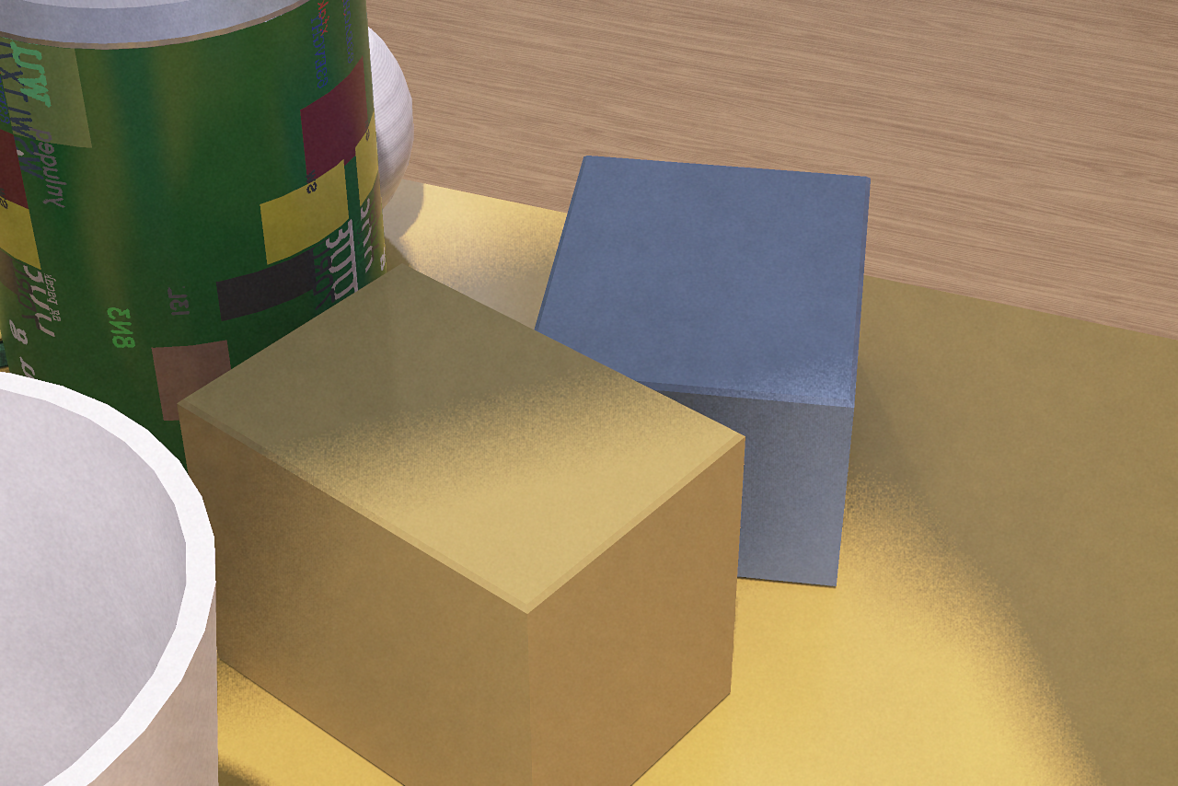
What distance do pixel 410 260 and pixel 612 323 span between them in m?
0.105

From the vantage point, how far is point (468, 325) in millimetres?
338

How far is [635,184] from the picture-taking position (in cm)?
40.1

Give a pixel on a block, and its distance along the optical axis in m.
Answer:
(730, 325), 0.363 m

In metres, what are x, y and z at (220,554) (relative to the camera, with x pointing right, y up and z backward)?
(-0.062, -0.027, -0.338)

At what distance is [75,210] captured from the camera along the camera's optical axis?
338 millimetres

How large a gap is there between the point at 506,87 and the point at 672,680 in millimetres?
1812

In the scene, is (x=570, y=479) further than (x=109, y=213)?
No

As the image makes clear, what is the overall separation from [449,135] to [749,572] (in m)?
1.688

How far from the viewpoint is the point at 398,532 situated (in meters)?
0.298

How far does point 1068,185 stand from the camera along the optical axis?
1.952 m

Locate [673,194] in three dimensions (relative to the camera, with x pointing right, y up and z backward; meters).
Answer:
(0.017, 0.039, -0.398)

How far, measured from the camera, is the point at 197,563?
0.211 meters

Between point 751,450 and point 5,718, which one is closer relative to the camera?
point 5,718

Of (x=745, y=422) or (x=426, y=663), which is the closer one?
(x=426, y=663)

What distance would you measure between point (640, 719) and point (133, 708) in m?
0.145

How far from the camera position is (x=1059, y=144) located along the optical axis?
201.2 centimetres

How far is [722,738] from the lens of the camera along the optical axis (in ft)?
1.129
